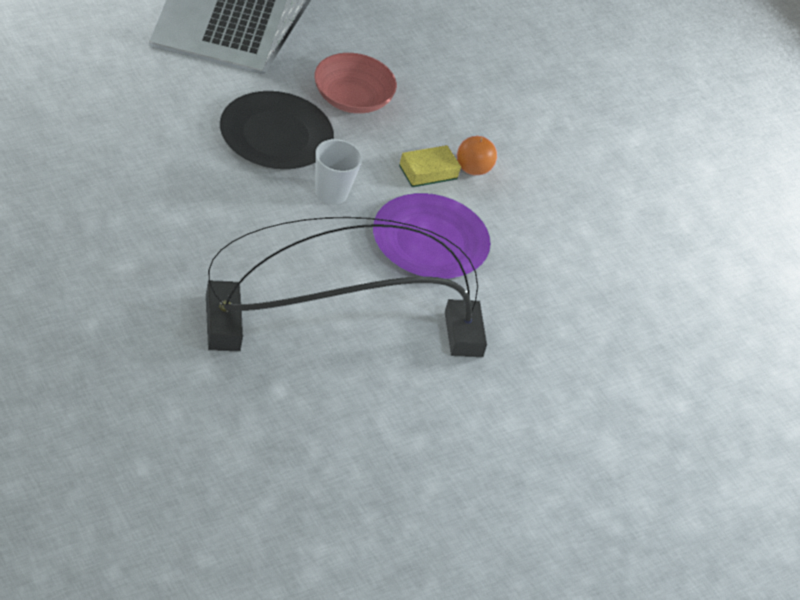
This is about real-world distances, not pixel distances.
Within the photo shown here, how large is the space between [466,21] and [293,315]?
0.941 m

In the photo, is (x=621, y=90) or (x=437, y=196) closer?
(x=437, y=196)

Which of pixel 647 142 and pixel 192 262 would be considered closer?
pixel 192 262

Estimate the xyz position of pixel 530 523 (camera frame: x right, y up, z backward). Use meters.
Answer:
(0.215, -0.369, -3.547)

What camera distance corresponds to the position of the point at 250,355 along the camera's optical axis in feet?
12.113

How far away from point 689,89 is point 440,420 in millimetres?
1101

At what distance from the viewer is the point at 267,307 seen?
141.73 inches

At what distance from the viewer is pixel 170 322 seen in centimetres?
371.2

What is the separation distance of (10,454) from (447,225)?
0.973 meters

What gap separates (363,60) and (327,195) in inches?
15.24

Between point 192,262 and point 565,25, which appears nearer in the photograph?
point 192,262

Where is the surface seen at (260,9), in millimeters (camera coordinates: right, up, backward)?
(-280, 583, -4311)

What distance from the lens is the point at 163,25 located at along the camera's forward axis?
13.869 ft

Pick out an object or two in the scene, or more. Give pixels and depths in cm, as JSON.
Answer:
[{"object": "bowl", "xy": [355, 82], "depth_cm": 422.2}, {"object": "sponge", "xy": [429, 166], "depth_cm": 404.7}]

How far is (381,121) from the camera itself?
416.4 centimetres

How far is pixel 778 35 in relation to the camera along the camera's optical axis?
4573mm

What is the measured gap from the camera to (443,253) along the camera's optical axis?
12.923 ft

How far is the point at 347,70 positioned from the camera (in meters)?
4.225
